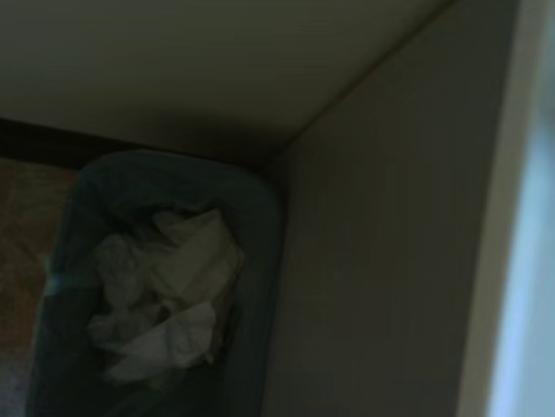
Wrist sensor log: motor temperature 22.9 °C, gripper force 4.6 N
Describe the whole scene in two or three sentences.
A dark bluish-green bin with a liner stands on the floor in a dim corner, seen from above. Crumpled whitish paper lies inside it. A plain wall is behind it, a flat panel is to its right, and a brighter pale edge runs along the right side of the photo.
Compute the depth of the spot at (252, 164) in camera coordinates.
about 898 millimetres
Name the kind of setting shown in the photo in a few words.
A dim indoor corner
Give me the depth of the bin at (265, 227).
about 720 millimetres
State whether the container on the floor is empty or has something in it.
It has some crumpled, pale paper-like material in it.
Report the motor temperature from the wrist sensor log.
The motor temperature is 22.9 °C.
